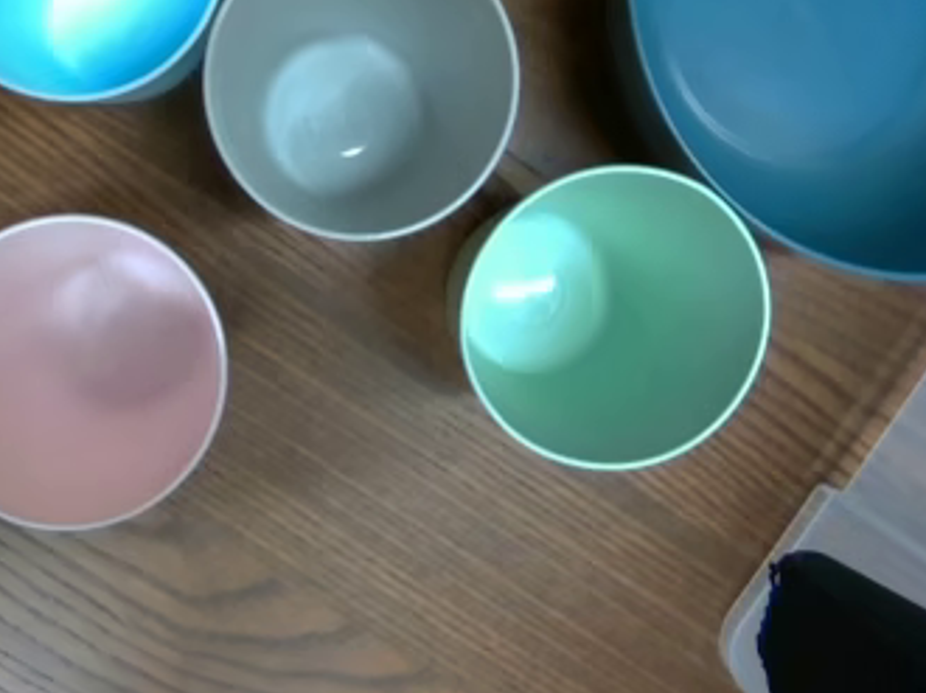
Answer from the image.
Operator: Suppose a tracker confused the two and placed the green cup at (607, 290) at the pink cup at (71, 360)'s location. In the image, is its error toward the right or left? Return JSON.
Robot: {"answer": "left"}
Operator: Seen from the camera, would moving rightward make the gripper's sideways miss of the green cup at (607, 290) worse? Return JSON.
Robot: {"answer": "no"}
